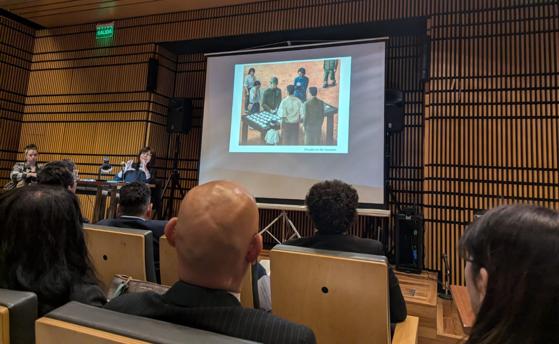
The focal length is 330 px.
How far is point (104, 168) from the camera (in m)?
5.027
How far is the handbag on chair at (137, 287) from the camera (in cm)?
126.8
